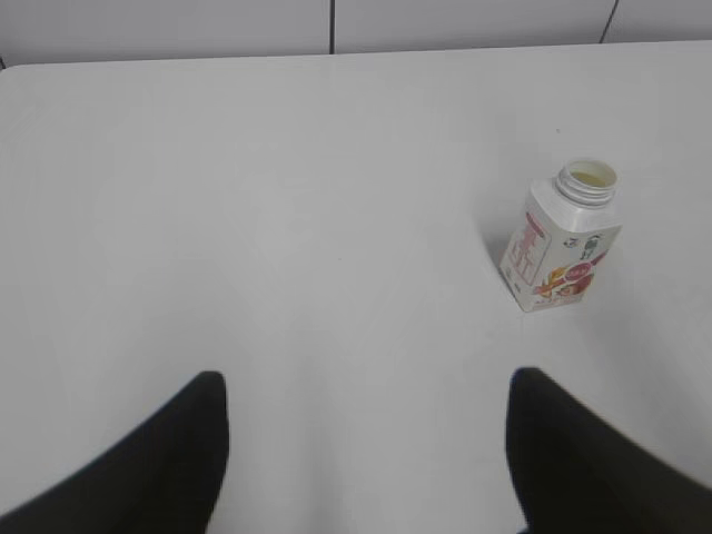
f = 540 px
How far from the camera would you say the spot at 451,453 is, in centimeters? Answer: 36.1 centimeters.
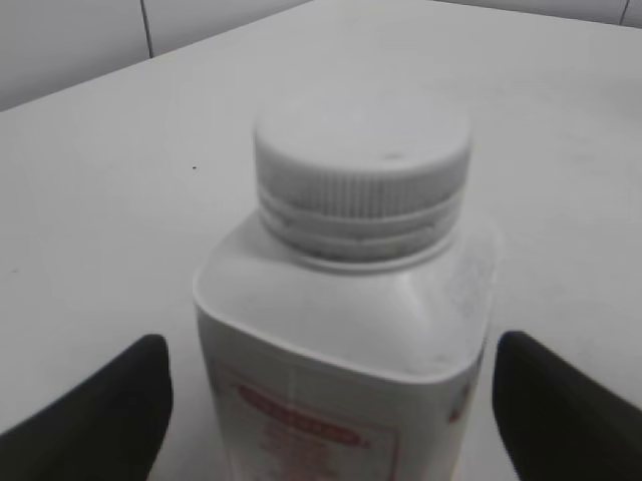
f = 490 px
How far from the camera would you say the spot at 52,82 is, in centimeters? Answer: 42.9 centimeters.
